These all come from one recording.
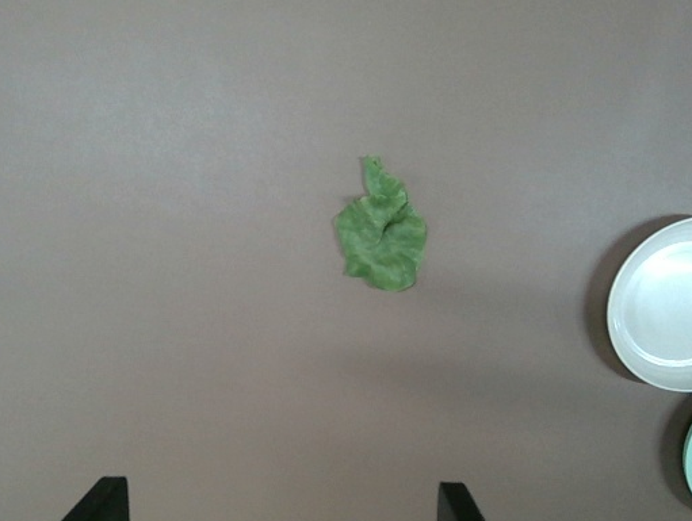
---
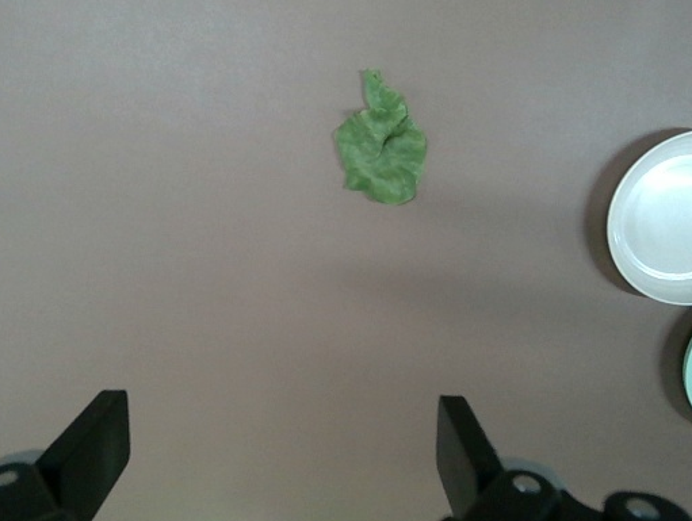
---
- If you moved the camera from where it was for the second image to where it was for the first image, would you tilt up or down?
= up
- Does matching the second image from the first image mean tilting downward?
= yes
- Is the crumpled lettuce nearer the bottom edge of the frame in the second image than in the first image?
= no
